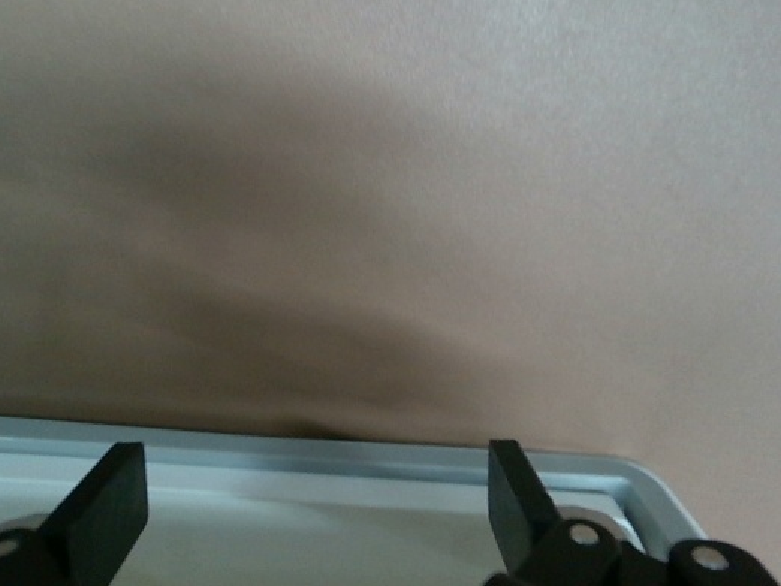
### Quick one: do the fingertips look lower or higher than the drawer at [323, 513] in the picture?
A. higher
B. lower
A

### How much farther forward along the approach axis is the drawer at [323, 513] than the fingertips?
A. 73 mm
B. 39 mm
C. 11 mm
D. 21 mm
C

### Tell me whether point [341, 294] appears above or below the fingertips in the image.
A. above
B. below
A

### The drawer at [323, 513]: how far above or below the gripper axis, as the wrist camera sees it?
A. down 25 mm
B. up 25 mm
A

